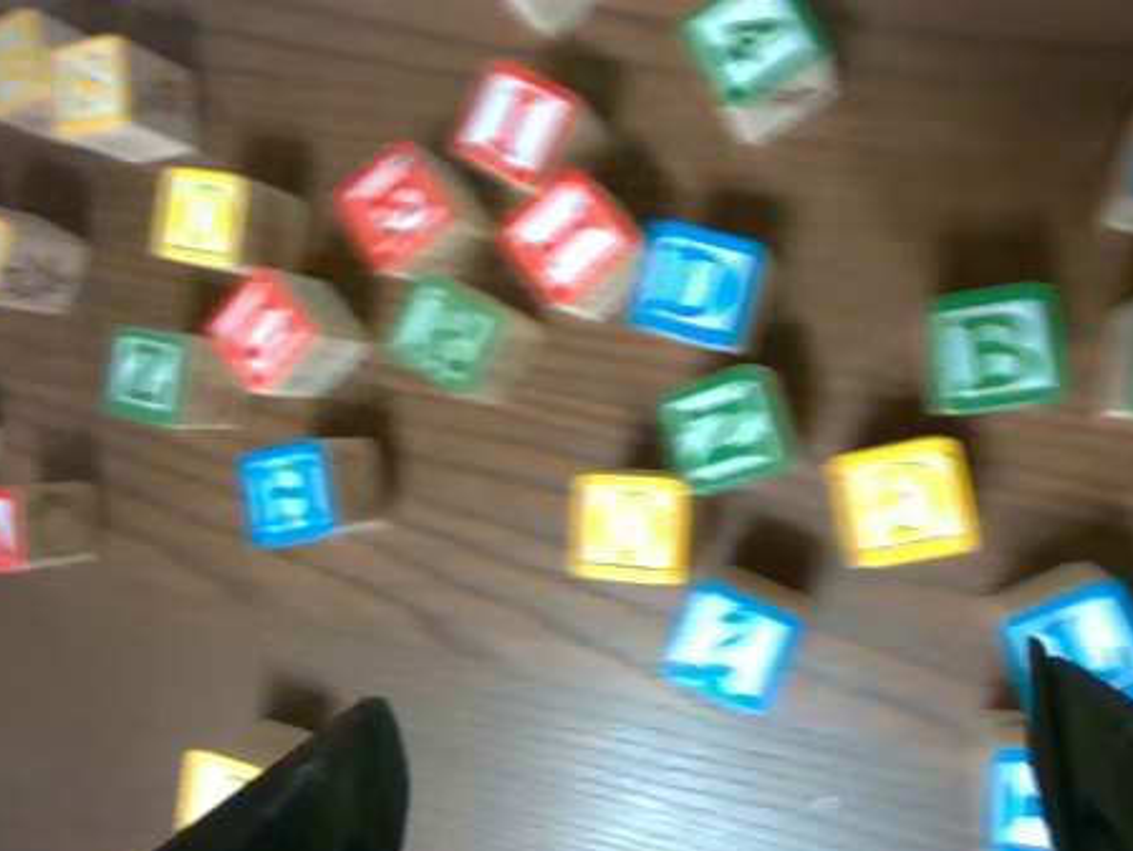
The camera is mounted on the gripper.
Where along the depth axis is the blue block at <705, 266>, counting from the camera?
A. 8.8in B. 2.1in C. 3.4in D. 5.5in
A.
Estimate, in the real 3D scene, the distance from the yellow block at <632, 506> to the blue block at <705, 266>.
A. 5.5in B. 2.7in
B.
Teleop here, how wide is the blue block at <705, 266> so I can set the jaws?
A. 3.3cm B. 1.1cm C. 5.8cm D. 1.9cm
A.
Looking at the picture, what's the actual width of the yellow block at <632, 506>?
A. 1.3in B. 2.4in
A.
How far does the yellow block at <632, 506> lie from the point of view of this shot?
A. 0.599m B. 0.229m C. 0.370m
B.
